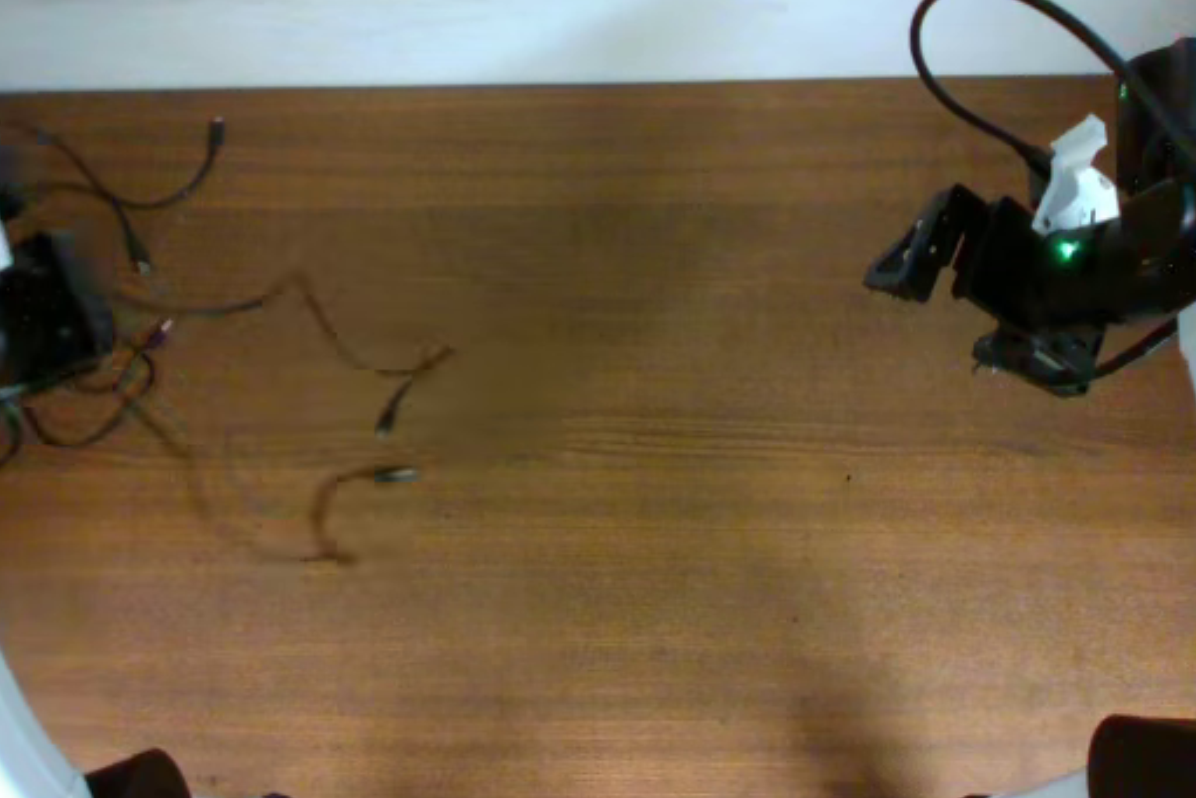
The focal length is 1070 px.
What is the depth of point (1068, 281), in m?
0.56
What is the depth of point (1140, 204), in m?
0.48
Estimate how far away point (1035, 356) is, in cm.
61.4
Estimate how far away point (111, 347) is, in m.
0.52
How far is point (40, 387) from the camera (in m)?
0.53
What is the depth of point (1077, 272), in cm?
55.3
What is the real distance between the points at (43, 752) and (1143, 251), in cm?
50.5
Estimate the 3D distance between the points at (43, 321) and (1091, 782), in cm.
54.3
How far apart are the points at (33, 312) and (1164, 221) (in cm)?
51.3
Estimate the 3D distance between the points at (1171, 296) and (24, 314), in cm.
52.3
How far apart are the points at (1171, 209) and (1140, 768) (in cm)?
23.9
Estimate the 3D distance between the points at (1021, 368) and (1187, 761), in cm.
29.7
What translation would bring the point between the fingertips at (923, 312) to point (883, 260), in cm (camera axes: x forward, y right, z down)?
-3.2, -3.5, -2.9
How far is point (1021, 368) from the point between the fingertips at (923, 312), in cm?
7.0
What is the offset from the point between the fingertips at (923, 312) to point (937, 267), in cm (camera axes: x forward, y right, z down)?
-8.7, -2.1, -1.7
